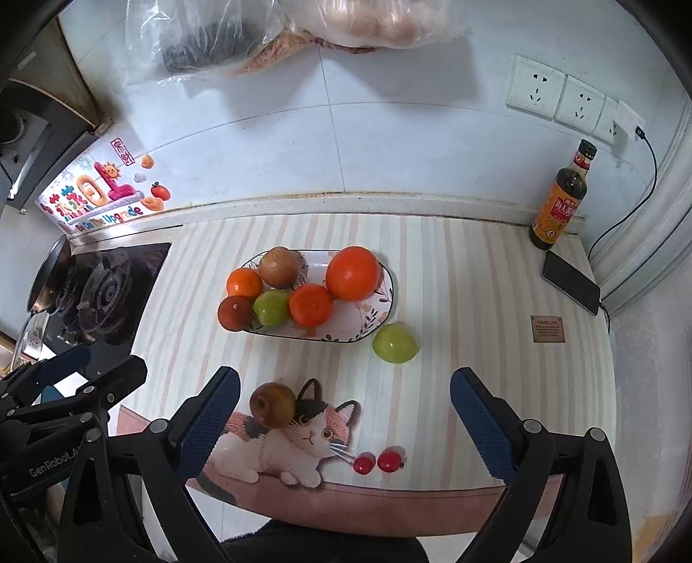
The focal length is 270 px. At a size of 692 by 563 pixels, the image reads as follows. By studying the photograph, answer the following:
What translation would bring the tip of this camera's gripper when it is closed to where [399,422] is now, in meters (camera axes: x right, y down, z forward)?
(0.077, 0.144, 0.211)

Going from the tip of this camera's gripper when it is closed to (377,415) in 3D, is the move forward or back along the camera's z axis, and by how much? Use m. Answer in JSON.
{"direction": "forward", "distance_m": 0.221}

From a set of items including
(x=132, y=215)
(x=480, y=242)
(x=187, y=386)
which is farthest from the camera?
(x=132, y=215)

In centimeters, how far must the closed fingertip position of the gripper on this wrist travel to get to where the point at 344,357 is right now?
27.2

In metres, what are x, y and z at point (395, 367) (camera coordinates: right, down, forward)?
(0.075, 0.108, 0.379)

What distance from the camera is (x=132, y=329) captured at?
467mm

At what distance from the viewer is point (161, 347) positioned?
1.440ft

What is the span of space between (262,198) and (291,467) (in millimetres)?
506

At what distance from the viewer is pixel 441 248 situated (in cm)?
46.3

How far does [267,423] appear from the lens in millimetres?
319

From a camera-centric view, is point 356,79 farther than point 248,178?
No

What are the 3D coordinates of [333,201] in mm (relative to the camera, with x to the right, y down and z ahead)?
(-21, -183, 505)

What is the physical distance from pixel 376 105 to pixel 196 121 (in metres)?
0.312

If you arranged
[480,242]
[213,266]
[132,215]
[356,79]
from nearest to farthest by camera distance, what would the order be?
[356,79], [480,242], [213,266], [132,215]

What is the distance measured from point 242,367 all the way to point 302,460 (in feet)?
0.582

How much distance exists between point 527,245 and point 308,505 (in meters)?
0.603

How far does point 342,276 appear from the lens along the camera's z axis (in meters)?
0.376

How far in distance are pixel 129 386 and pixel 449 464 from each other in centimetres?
38.0

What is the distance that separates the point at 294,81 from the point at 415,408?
1.652 ft

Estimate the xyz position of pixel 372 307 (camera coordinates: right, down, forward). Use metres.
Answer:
(0.045, 0.020, 0.416)

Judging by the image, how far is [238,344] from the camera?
1.398ft

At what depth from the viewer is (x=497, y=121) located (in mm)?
297

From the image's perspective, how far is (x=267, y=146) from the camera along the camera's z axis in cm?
40.7

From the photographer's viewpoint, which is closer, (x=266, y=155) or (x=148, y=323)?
(x=266, y=155)

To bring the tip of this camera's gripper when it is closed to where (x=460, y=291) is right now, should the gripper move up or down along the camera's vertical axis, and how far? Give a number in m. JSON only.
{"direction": "up", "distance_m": 0.042}

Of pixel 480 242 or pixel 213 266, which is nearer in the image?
pixel 480 242

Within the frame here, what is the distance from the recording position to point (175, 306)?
479 mm
